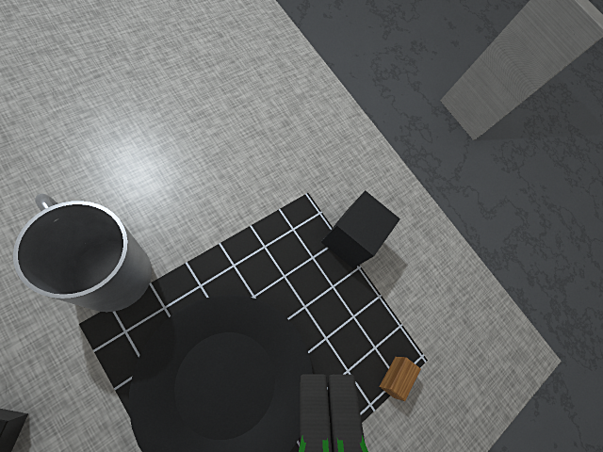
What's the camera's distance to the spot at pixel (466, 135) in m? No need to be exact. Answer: 1.7 m
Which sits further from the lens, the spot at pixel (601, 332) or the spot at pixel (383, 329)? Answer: the spot at pixel (601, 332)
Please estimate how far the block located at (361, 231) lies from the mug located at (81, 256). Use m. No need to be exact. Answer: 0.3 m
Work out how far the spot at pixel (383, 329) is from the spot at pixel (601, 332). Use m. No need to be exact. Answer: 1.6 m
